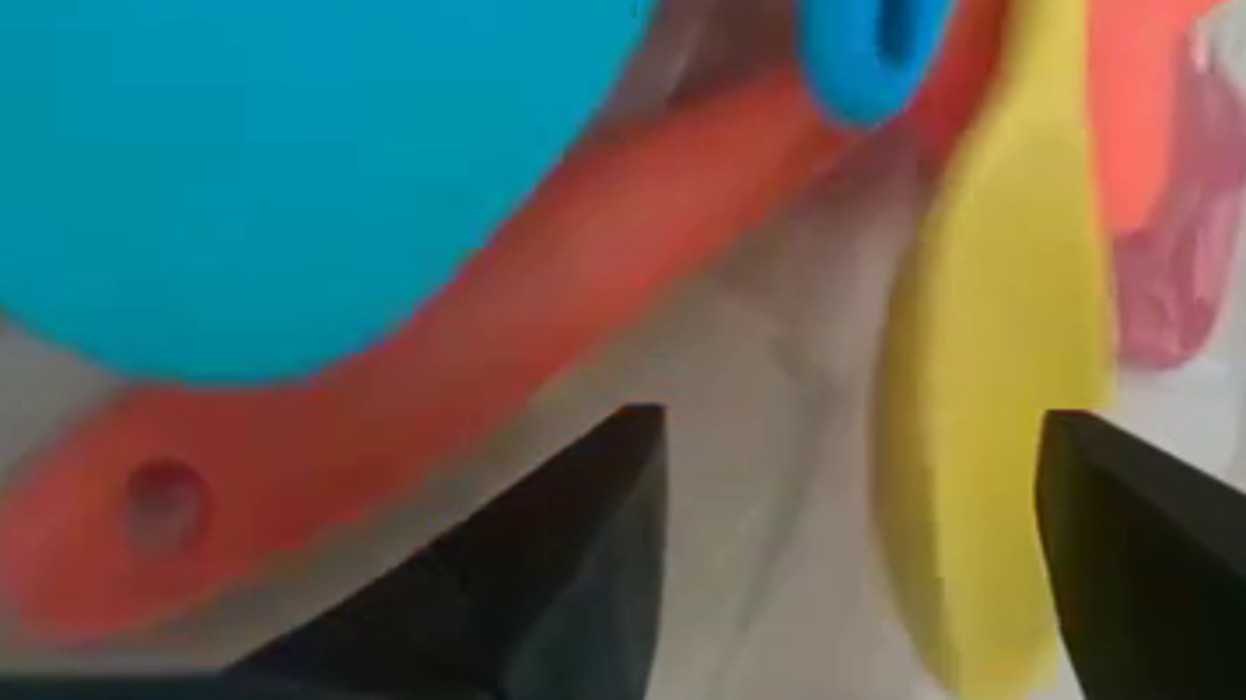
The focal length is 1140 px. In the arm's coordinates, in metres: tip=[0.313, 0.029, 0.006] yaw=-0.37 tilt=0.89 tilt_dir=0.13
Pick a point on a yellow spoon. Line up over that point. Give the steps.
Yellow spoon: pixel (1002, 320)
Spot straight below the gripper: (866, 461)
Offset right in the picture: about 0.010 m
Offset up in the picture: about 0.013 m
Picture right, in the arm's axes = (cos(yaw), sin(yaw)) = (cos(-0.37), sin(-0.37)) = (0.932, -0.362)
Picture up, in the arm's axes = (-sin(yaw), cos(yaw)) = (0.362, 0.932)
Move = offset right * picture right + offset up * picture up = 0.010 * (0.932, -0.362) + 0.013 * (0.362, 0.932) = (0.014, 0.008) m
Goal = tip + move = (0.313, 0.029) + (0.014, 0.008) = (0.327, 0.037) m
Length of the move = sqrt(0.014^2 + 0.008^2) = 0.016 m
Lined up before moving (within 0.02 m)? 0.016 < 0.02, so yes
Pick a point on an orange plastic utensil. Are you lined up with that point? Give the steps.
Orange plastic utensil: pixel (278, 460)
Spot straight below the gripper: (866, 461)
Offset right in the picture: about -0.048 m
Offset up in the picture: about 0.003 m
Picture right, in the arm's axes = (cos(yaw), sin(yaw)) = (cos(-0.37), sin(-0.37)) = (0.932, -0.362)
Picture up, in the arm's axes = (-sin(yaw), cos(yaw)) = (0.362, 0.932)
Move = offset right * picture right + offset up * picture up = -0.048 * (0.932, -0.362) + 0.003 * (0.362, 0.932) = (-0.044, 0.020) m
Goal = tip + move = (0.313, 0.029) + (-0.044, 0.020) = (0.269, 0.049) m
Length of the move = sqrt((-0.044)^2 + 0.020^2) = 0.048 m
Lined up (within 0.02 m)? 0.048 >= 0.02, so no
